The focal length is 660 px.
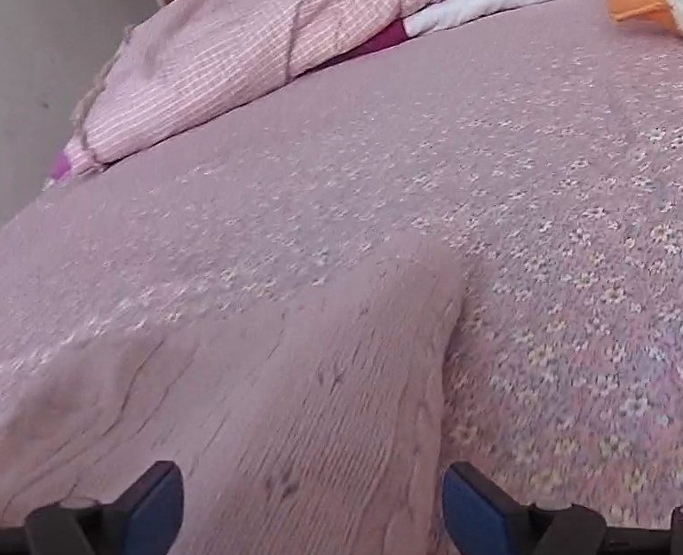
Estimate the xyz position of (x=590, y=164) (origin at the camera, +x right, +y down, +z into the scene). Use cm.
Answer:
(16.2, -7.5, 40.5)

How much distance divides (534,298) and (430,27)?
777 millimetres

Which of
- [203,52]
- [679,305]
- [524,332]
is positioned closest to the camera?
[679,305]

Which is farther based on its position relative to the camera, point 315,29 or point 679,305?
point 315,29

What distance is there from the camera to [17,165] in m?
2.249

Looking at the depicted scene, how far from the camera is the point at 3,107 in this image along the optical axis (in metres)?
2.223

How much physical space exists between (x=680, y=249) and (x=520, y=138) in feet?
0.699

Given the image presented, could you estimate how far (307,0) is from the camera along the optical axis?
97.1 centimetres

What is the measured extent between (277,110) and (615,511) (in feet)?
2.486

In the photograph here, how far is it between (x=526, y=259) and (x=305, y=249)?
175mm

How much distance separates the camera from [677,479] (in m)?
0.195

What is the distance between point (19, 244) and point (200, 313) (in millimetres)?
537

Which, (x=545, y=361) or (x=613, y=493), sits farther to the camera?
(x=545, y=361)

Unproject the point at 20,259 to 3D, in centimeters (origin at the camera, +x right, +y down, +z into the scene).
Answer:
(-40.9, -2.7, 77.5)

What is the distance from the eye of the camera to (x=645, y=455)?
211mm

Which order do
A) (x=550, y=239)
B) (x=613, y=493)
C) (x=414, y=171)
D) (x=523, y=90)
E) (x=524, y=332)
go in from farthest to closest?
1. (x=523, y=90)
2. (x=414, y=171)
3. (x=550, y=239)
4. (x=524, y=332)
5. (x=613, y=493)

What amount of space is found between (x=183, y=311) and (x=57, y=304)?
0.627ft

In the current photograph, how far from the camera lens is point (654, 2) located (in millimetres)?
516

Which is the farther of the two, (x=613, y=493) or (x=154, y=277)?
(x=154, y=277)

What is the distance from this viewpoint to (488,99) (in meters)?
0.588

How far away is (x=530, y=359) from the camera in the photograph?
281mm

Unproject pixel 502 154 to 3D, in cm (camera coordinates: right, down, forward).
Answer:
(11.9, -9.2, 47.6)

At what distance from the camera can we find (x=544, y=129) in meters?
0.487
